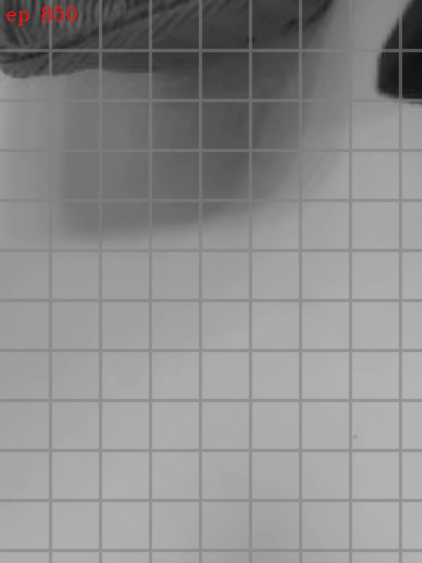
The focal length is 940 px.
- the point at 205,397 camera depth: 476 mm
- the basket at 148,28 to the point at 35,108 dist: 195 mm
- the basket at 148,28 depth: 434 mm
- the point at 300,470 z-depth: 429 mm
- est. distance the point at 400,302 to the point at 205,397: 119 mm
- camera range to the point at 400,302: 411 mm
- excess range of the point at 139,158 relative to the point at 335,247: 99 mm
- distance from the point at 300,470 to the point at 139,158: 207 mm
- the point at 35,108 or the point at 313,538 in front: the point at 313,538
